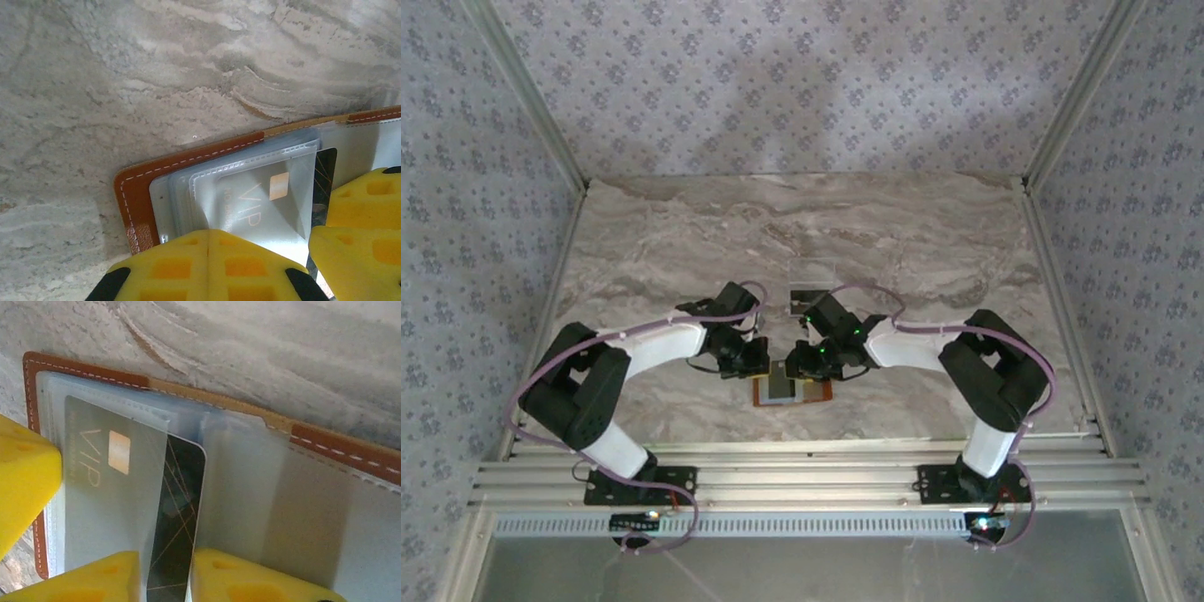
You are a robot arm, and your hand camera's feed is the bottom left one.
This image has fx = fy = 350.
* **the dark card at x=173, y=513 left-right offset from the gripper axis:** right 2 mm
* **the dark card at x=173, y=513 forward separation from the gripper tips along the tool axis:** 5 mm
